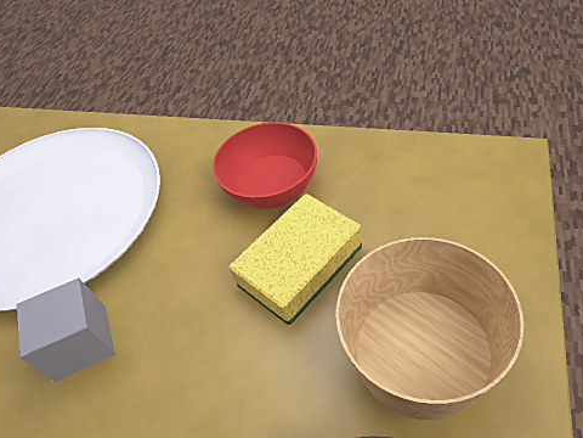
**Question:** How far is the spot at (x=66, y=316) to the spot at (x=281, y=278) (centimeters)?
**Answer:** 16.4 cm

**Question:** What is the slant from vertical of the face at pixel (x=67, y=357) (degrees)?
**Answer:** 0 degrees

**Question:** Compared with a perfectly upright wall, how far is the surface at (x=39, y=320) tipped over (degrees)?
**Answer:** 90 degrees

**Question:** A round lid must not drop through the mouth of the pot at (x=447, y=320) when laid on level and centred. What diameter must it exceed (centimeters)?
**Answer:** 11.6 cm

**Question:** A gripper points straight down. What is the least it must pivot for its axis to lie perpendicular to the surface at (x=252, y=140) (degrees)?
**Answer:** 70 degrees

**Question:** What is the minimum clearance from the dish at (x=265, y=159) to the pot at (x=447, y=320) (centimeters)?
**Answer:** 11.7 cm

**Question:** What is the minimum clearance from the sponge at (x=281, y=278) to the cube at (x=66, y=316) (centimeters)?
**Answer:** 11.1 cm

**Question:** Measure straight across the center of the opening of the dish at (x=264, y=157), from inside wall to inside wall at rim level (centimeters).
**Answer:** 9.7 cm

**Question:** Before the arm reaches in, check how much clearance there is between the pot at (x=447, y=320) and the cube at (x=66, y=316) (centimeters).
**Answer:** 18.6 cm

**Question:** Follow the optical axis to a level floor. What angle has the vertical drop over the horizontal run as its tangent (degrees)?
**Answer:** 50 degrees

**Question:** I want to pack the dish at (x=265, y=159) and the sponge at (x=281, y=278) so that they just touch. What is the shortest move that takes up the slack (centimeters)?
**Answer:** 1.0 cm

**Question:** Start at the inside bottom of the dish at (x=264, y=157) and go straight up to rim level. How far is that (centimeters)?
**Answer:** 3.2 cm

